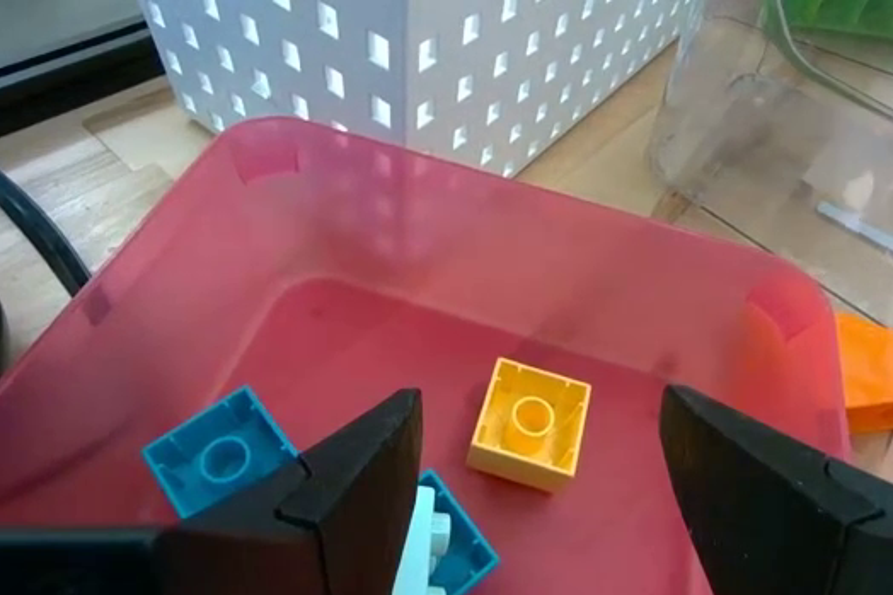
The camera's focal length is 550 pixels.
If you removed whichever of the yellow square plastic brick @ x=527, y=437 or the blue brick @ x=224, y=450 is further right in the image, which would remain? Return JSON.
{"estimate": "the blue brick"}
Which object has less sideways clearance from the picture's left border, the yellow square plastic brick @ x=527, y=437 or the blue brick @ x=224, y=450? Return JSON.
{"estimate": "the blue brick"}
